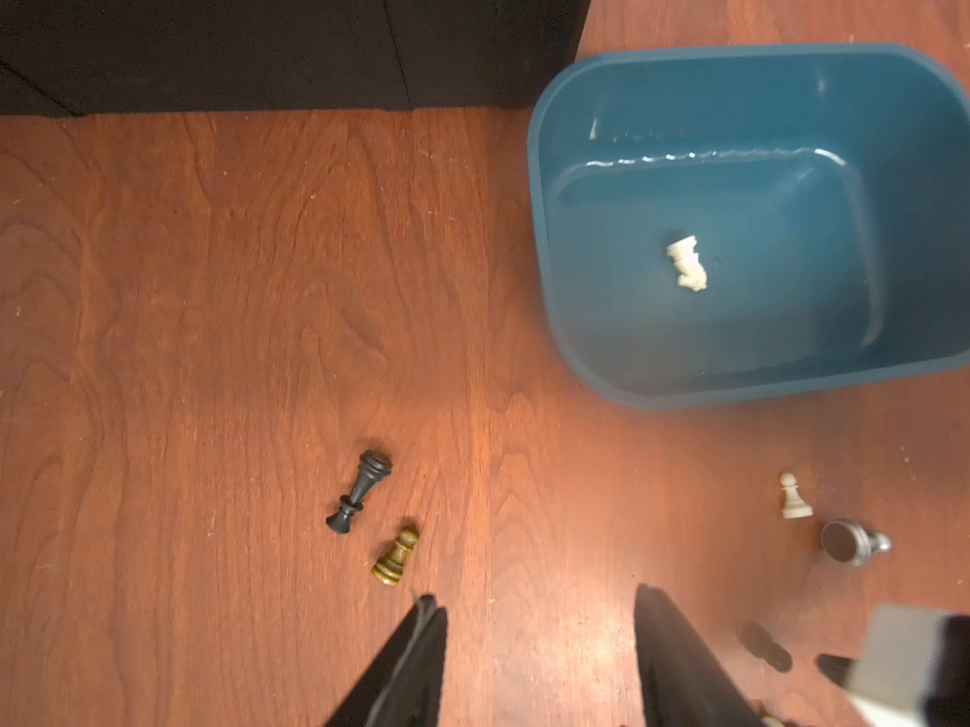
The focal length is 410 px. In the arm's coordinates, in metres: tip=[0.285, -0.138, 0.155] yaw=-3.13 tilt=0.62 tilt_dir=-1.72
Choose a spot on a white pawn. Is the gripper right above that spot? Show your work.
White pawn: at (798, 508)
Spot straight below the gripper: (519, 496)
Gap right in the picture ≈ 0.174 m
Gap up in the picture ≈ -0.010 m
Picture right, in the arm's axes = (cos(yaw), sin(yaw)) = (cos(-3.13), sin(-3.13)) = (-1.000, -0.012)
Picture up, in the arm's axes = (-sin(yaw), cos(yaw)) = (0.012, -1.000)
Move = gap right × picture right + gap up × picture up = 0.174 × (-1.000, -0.012) + (-0.010) × (0.012, -1.000) = (-0.174, 0.008) m
Target = tip + move = (0.285, -0.138) + (-0.174, 0.008) = (0.111, -0.130) m
Distance to move = √((-0.174)² + 0.008²) = 0.174 m
Lined up (within 0.02 m)? 0.174 ≥ 0.02, so no
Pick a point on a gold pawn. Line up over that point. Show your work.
Gold pawn: at (390, 566)
Spot straight below the gripper: (519, 496)
Gap right in the picture ≈ -0.068 m
Gap up in the picture ≈ -0.031 m
Picture right, in the arm's axes = (cos(yaw), sin(yaw)) = (cos(-3.13), sin(-3.13)) = (-1.000, -0.012)
Picture up, in the arm's axes = (-sin(yaw), cos(yaw)) = (0.012, -1.000)
Move = gap right × picture right + gap up × picture up = -0.068 × (-1.000, -0.012) + (-0.031) × (0.012, -1.000) = (0.068, 0.032) m
Target = tip + move = (0.285, -0.138) + (0.068, 0.032) = (0.353, -0.106) m
Distance to move = √(0.068² + 0.032²) = 0.075 m
Already lined up (within 0.02 m)? 0.075 ≥ 0.02, so no
